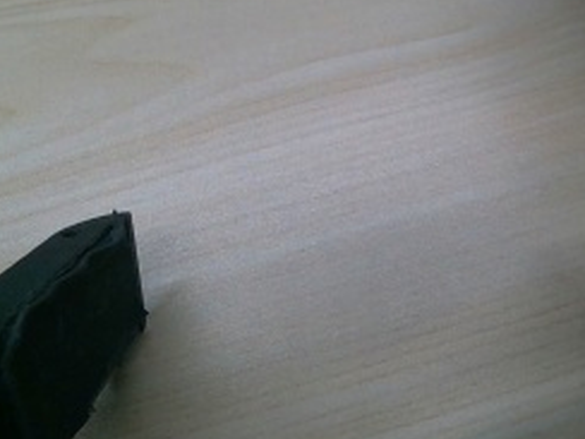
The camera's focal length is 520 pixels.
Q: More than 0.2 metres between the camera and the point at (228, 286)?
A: nope
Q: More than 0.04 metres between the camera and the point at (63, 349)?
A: yep
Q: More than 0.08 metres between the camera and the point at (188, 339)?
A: yep
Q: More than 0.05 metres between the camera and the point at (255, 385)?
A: yep
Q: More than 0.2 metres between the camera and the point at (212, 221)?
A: nope
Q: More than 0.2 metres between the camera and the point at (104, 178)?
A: nope
